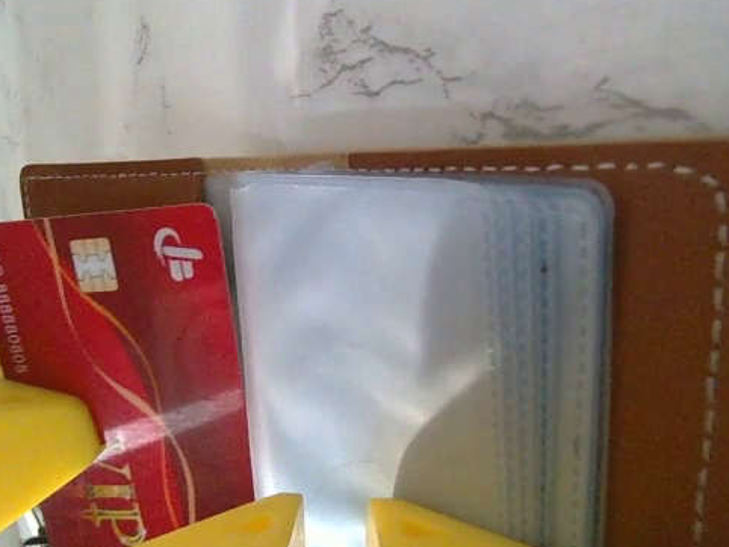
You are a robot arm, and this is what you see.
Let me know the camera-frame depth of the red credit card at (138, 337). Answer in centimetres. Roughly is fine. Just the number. 12
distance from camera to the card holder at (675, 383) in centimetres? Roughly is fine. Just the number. 6
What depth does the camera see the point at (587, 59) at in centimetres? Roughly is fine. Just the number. 7
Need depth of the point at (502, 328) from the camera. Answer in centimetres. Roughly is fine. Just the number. 7
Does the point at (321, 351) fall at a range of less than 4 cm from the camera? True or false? false
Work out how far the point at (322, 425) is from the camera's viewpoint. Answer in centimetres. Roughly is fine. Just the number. 10
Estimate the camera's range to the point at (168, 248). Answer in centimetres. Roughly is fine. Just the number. 12
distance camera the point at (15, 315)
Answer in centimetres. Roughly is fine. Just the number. 12
